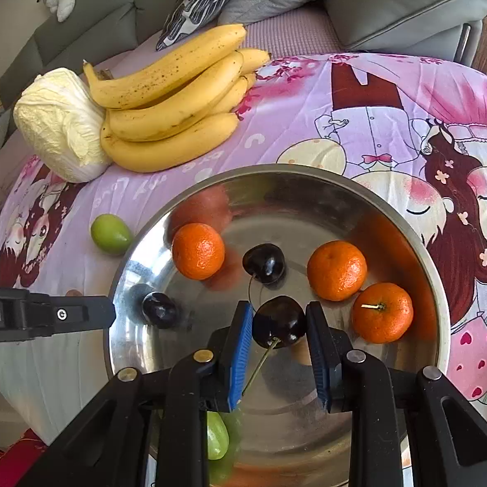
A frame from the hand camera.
For a two-finger grasp, how wide is the dark cherry at pixel (263, 262)?
a. 2.8 cm
b. 1.7 cm
c. 1.0 cm
a
How far does the camera sit from the dark cherry at pixel (263, 262)?
a. 16.5 cm
b. 28.6 cm
c. 5.5 cm
d. 9.5 cm
a
